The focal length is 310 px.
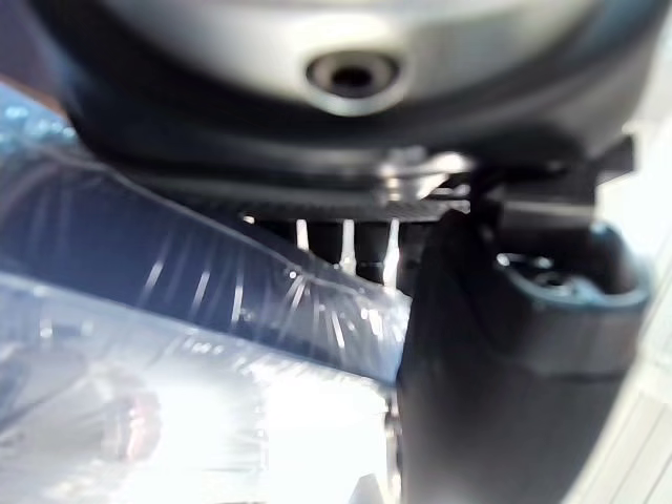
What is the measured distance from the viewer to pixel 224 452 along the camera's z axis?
8.4 cm

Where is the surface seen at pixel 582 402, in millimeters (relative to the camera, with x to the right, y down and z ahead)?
(39, 22, 53)

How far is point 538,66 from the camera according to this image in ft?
0.133

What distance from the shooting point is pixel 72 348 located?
0.065 metres

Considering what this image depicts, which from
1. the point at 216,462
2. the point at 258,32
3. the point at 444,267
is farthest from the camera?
the point at 216,462

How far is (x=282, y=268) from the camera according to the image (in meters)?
0.093

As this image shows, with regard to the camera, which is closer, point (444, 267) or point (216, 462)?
point (444, 267)

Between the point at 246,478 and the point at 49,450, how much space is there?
46 mm

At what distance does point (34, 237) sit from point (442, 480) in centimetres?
10.1

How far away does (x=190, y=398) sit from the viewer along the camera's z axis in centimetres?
7.7

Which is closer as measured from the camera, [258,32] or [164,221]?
[258,32]

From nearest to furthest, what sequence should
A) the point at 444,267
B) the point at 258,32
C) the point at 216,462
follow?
the point at 258,32, the point at 444,267, the point at 216,462

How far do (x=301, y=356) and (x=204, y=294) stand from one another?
29 mm

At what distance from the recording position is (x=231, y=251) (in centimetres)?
8.6

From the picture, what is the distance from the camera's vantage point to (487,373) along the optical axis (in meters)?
0.056

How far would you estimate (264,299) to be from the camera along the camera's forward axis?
84mm

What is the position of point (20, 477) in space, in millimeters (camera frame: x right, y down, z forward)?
(-74, 46, 68)

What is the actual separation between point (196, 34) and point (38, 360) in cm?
6.9

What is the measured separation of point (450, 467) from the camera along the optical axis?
6.9 cm

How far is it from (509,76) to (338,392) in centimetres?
7.9

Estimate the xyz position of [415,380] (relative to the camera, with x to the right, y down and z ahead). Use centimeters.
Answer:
(1.5, 2.5, 7.3)

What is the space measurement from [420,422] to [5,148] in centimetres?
11.0

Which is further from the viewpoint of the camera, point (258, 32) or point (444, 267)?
point (444, 267)
